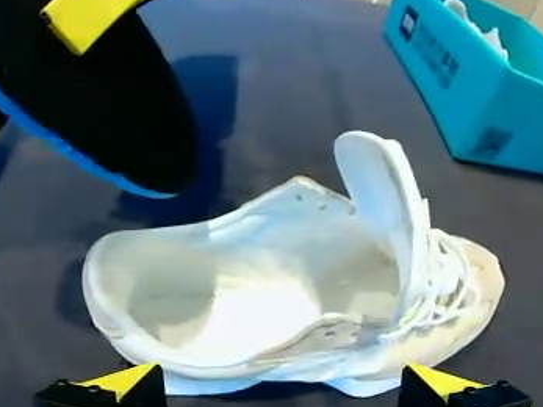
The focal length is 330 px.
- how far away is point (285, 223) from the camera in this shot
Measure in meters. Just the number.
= 0.180
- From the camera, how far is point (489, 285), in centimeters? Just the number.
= 19.2
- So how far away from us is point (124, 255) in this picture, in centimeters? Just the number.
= 15.0
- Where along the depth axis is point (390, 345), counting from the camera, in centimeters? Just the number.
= 16.9
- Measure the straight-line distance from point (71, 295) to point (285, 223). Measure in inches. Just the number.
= 7.9
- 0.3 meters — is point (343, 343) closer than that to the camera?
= yes
